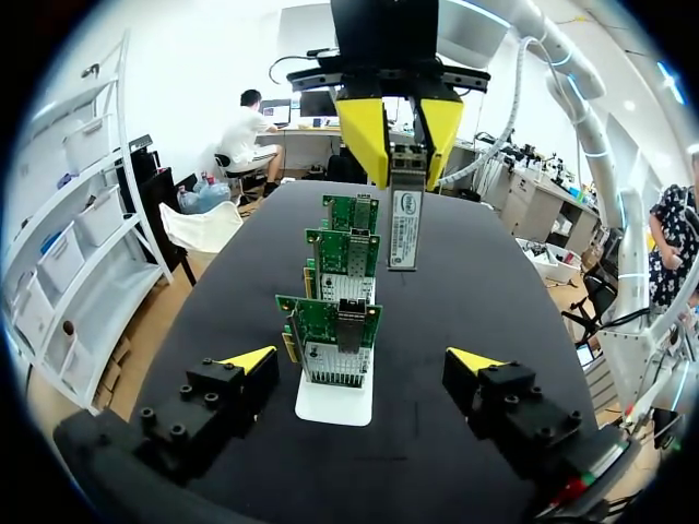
Query: What is the distance between the optical module at (404, 218) and the surface at (339, 350), measured point to point?
Result: 10.8 cm.
Query: Depth check: is the surface at (339, 350) in front of the optical module at (404, 218) from the camera's point of view? Write 1 for yes and 0 for no.
Result: 0
Query: Compare the depth of the surface at (170, 329) and the surface at (451, 424). Which is farther?
Result: The surface at (170, 329).
Query: Give the depth of the surface at (554, 282) relative to the camera.
Result: 157.0 cm.
Query: Between the surface at (451, 424) and the surface at (209, 338), how far is it?
Result: 32.2 cm.
Query: From this vantage point, how far off is the surface at (449, 115)?
Result: 8.0 cm.
Query: Need depth of the surface at (209, 338) from the camera.
Result: 25.2 cm.
Query: Give the depth of the surface at (455, 225) relative to the camera.
Result: 53.7 cm.
